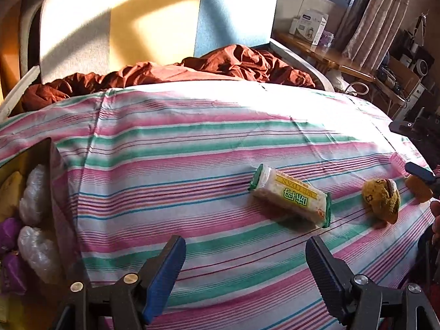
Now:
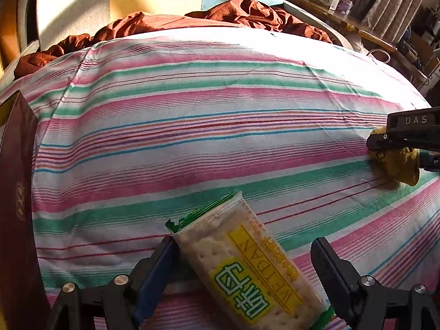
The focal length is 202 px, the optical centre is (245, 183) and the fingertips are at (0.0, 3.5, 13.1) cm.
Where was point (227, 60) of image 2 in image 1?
[230, 121]
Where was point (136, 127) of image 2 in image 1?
[169, 186]
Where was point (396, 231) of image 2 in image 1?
[364, 253]
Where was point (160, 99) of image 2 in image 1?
[183, 161]
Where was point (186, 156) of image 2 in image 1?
[212, 211]
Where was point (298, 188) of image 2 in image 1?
[290, 230]
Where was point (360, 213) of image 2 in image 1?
[335, 243]
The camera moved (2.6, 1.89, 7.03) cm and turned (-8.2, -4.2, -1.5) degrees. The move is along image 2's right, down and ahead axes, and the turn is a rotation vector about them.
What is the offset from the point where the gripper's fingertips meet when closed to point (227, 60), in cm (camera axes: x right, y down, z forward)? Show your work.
Match in image 1: (230, 121)
Lens distortion: too large to triangulate
Estimated depth: about 23.8 cm
Right of the camera: about -2.4 cm
Down from the camera: about -16.9 cm
Offset = (right, down, depth) - fingertips = (-2.4, -16.9, 23.8) - (0.0, 3.5, 13.1) = (-2.4, -20.4, 10.7) cm
Between the fingers? no
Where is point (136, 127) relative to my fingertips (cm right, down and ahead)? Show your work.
Match in image 1: (169, 186)
Lens distortion: too large to triangulate
Estimated depth: about 15.7 cm
Right of the camera: about -9.7 cm
Down from the camera: about -5.0 cm
Offset = (right, down, depth) - fingertips = (-9.7, -5.0, 15.7) - (0.0, 3.5, 13.1) = (-9.7, -8.5, 2.6) cm
Between the fingers? no
